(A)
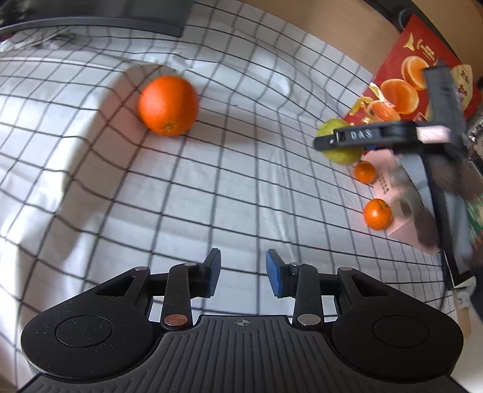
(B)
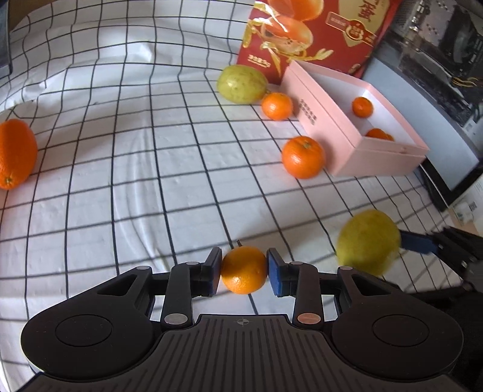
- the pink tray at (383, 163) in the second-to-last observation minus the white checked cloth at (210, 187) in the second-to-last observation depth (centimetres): 14
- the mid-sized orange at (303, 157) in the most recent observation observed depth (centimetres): 22
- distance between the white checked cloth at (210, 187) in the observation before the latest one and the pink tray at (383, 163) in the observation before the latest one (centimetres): 34
